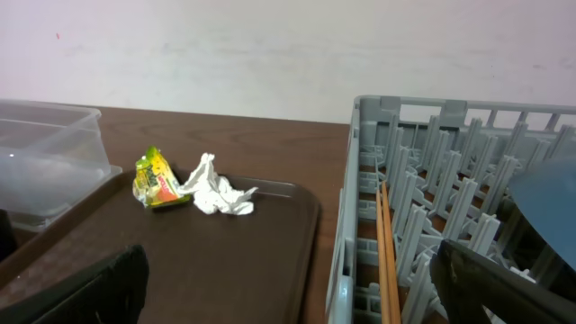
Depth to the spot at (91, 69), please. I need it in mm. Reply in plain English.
The spot at (91, 69) sits 675 mm from the camera.
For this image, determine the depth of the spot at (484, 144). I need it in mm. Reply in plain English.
The spot at (484, 144) is at a depth of 377 mm.
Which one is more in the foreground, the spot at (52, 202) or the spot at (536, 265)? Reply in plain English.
Of the two, the spot at (52, 202) and the spot at (536, 265), the one nearest the camera is the spot at (536, 265).
